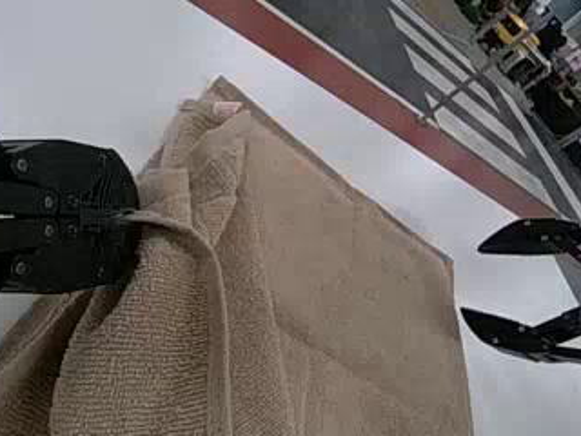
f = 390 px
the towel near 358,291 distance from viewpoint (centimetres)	33.8
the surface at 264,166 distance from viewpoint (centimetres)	34.6
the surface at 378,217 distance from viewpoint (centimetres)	41.9
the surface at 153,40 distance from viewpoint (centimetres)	35.0
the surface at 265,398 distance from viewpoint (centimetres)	22.7
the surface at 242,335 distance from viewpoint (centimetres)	24.0
